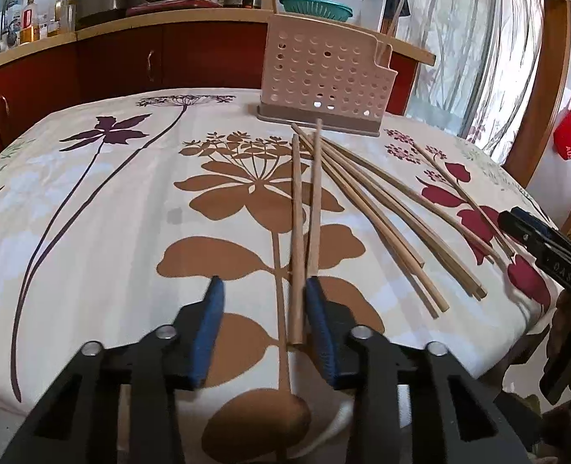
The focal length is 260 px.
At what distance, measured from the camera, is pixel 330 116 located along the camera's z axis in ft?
1.042

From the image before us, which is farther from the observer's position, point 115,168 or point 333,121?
point 333,121

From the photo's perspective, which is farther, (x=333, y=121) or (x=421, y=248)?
(x=333, y=121)

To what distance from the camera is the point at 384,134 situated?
1.206 ft

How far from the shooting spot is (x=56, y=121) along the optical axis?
0.265 metres

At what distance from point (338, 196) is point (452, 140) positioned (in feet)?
1.514

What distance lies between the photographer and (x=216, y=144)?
0.796ft

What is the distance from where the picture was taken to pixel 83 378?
1.90 inches

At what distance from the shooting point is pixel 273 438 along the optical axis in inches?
3.12

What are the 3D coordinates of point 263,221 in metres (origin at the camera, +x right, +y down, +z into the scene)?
(-0.015, -0.007, 0.169)

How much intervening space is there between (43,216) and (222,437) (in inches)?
7.68

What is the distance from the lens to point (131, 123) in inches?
10.50

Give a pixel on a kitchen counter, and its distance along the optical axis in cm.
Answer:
[140, 19], 45.0 cm

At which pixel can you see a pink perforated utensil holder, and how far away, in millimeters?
(325, 76), 279 millimeters

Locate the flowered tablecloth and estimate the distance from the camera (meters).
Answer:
(99, 218), 0.145 meters

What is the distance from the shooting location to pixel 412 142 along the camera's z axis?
37.1 cm

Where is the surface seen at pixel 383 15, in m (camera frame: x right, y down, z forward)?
(0.447, -0.907, 0.748)

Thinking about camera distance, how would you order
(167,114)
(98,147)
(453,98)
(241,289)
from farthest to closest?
1. (453,98)
2. (167,114)
3. (98,147)
4. (241,289)

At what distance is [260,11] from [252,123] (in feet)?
1.453

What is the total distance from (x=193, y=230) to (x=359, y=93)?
28.4cm
